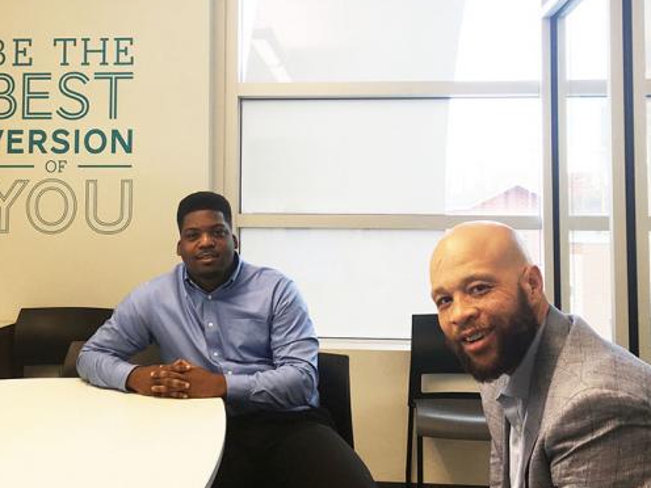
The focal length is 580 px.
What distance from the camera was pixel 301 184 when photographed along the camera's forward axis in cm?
333

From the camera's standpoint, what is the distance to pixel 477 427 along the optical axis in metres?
2.53

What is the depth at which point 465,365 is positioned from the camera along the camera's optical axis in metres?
1.19

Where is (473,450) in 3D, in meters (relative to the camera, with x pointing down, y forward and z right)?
(1.08, 3.06, 0.76)

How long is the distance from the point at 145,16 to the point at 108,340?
1.91 metres

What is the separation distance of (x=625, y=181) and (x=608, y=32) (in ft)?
1.95

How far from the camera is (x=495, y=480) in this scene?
1.35 m

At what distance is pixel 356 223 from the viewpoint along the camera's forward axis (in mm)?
3277

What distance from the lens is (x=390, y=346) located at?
10.4ft

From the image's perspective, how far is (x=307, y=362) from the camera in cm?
205

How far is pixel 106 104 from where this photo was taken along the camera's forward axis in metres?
3.11

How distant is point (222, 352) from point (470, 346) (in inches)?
49.6

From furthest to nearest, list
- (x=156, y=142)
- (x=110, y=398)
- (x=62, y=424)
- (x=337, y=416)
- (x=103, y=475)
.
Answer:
(x=156, y=142), (x=337, y=416), (x=110, y=398), (x=62, y=424), (x=103, y=475)

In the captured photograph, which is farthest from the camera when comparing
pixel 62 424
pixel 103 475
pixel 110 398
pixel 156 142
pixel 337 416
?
pixel 156 142

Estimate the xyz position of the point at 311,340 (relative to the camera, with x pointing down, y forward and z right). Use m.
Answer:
(0.36, 2.15, -0.05)

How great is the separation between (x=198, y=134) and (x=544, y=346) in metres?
2.43

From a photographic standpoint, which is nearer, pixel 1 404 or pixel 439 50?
pixel 1 404

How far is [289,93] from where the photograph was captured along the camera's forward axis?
10.7ft

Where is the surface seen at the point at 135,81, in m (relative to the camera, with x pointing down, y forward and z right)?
(-0.89, 3.12, -1.04)

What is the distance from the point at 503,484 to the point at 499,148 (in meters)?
2.36

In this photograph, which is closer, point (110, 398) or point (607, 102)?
point (110, 398)

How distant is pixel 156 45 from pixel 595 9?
216 centimetres

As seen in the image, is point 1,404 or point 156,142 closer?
point 1,404
